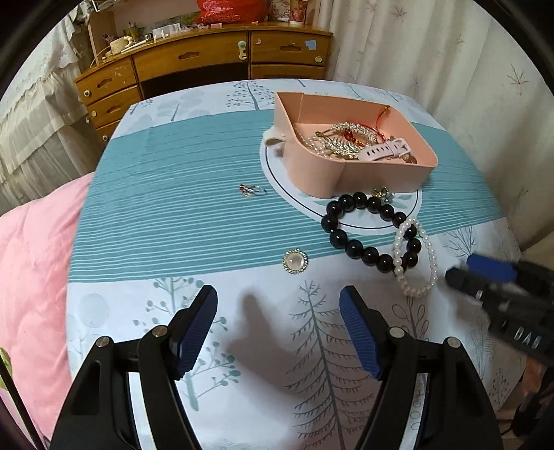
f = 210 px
Along the camera's optical axis, how much farther is the point at 374,123 than the point at 260,405?
0.145 m.
From the camera's viewpoint, is the point at 119,255 closer in than the point at 127,336? (yes/no)
No.
Depth reading at the point at 259,270?
0.162 m.
The point at 188,381 is how far from the camera?
0.118 m.
Find the distance between the point at 200,140 and the camera.
0.232 m.
